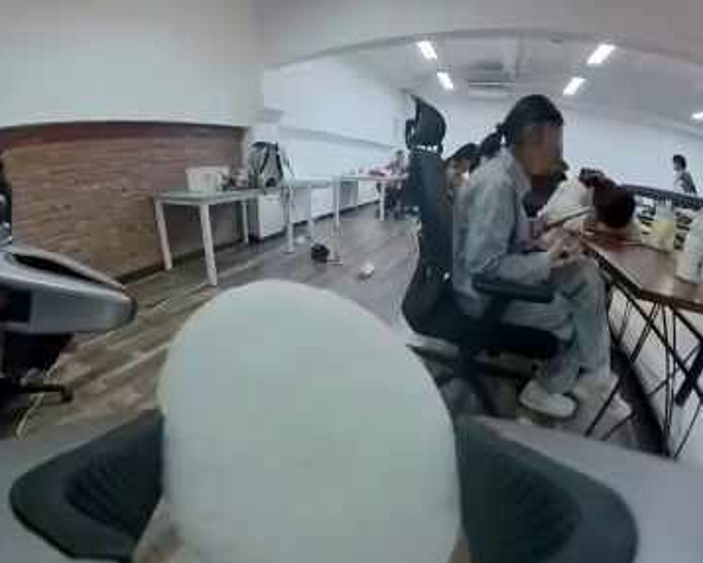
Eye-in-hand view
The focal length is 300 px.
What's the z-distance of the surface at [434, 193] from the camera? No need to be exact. around 0.9 m
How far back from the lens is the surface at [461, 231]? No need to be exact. around 0.9 m
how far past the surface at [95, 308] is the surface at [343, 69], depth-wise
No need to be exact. around 4.2 m
